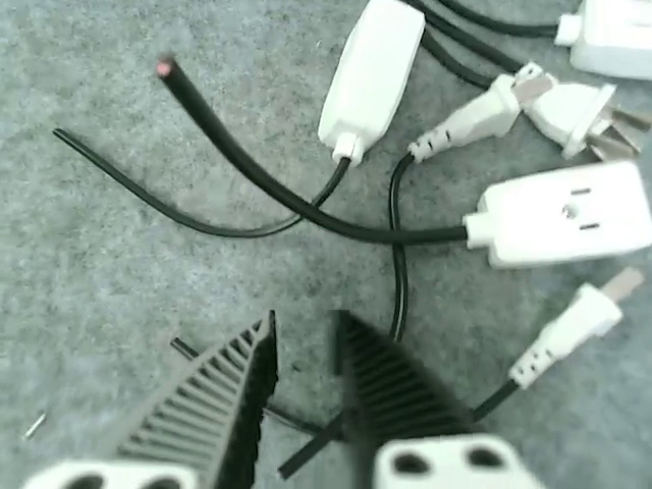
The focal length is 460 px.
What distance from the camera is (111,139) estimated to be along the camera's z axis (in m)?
0.173

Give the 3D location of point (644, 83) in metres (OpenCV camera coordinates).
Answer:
(0.130, -0.066, 0.186)

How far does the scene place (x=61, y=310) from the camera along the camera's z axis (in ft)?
0.526

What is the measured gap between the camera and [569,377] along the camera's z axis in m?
0.162

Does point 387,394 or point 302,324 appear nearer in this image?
point 387,394

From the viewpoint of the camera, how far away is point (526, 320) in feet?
0.541

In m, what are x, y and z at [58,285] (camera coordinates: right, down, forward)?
(-0.093, 0.014, 0.162)

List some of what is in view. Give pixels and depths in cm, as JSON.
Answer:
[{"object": "thin black lead", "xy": [305, 452], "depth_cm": 14.4}]

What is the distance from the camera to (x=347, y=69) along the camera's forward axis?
0.151 meters

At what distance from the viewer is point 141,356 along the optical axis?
0.520 feet

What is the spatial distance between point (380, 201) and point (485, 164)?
0.142 ft

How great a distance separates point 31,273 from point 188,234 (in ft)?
0.183

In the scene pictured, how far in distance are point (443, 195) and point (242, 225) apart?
7.6 cm

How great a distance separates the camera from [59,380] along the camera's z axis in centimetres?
15.6

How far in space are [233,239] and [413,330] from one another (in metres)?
0.072

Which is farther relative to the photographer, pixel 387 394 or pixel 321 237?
pixel 321 237

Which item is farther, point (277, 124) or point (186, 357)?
point (277, 124)

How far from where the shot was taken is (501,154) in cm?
17.7
